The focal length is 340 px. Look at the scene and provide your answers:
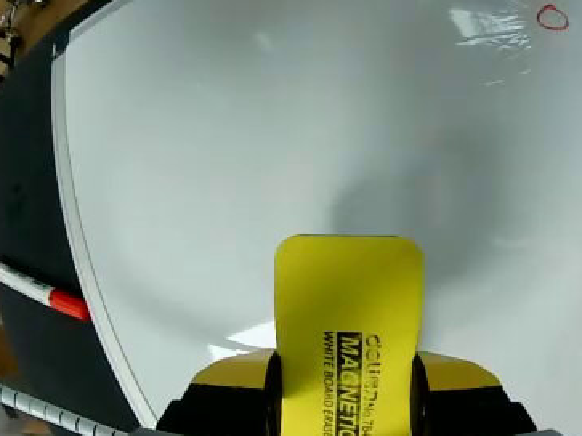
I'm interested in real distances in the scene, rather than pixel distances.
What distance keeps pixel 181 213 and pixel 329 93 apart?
11.0cm

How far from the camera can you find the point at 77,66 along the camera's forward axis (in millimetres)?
220

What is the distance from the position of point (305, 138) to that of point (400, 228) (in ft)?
0.23

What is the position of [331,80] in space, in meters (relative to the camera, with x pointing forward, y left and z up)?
(0.183, -0.021, 0.079)

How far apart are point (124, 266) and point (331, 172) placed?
0.471 ft

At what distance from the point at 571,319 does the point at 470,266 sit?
85 mm

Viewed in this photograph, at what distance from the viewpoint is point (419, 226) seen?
0.559 feet

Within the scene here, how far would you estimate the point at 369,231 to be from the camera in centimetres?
17.6

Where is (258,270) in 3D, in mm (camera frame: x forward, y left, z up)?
(184, 18, -28)

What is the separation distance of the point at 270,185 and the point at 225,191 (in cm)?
2.6

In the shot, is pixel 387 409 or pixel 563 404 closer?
pixel 387 409

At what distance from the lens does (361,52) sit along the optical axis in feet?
0.59

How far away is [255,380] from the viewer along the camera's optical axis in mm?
101

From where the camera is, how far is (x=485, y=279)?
16.2 cm

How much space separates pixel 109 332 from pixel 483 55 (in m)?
0.30

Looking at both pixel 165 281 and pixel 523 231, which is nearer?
pixel 523 231

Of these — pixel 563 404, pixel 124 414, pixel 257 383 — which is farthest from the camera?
pixel 124 414

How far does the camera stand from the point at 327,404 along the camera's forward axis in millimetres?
117

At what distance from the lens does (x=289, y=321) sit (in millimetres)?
121

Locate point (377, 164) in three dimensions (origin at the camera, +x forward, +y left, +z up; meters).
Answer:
(0.176, -0.046, 0.029)

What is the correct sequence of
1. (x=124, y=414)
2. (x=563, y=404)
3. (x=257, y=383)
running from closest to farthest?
(x=257, y=383)
(x=563, y=404)
(x=124, y=414)

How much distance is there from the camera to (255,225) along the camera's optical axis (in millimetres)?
186
